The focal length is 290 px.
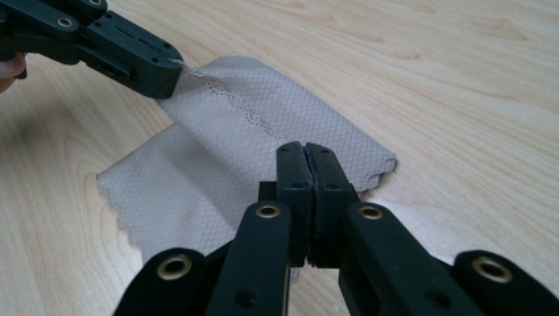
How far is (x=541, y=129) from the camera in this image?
163mm

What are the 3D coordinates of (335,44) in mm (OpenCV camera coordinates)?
(45, -91, 228)

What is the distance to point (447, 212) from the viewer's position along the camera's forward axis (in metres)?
0.143

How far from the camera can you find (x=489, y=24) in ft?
0.722

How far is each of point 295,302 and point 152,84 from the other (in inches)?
4.80

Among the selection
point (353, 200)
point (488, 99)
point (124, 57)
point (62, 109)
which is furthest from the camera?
point (62, 109)

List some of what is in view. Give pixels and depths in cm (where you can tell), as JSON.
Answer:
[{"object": "counter", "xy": [460, 79], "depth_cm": 19.2}, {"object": "cloth", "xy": [218, 152]}]

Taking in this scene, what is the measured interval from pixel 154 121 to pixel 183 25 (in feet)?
0.397

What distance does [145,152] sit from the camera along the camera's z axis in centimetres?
18.5

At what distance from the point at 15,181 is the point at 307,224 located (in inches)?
8.45

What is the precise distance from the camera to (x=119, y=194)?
0.561ft

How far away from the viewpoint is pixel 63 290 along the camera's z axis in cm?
14.5

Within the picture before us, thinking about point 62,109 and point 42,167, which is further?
point 62,109

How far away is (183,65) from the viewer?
0.460 feet

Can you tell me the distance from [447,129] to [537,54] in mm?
97

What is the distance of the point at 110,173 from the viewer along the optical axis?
17.7 centimetres

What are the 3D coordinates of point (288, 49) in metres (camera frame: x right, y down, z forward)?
(0.007, -0.088, 0.232)

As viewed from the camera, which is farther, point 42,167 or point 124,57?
point 42,167
